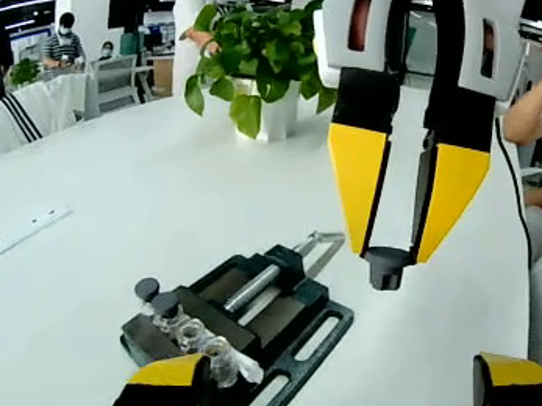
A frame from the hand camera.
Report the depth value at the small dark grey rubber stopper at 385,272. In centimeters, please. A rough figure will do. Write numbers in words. Eleven centimetres.
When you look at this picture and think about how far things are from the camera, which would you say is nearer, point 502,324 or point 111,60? Point 502,324.
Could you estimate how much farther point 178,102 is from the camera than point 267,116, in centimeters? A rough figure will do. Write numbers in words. Forty-eight centimetres.
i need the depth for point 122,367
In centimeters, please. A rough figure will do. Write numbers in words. Twenty-two centimetres.
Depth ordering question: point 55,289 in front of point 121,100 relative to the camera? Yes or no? Yes.
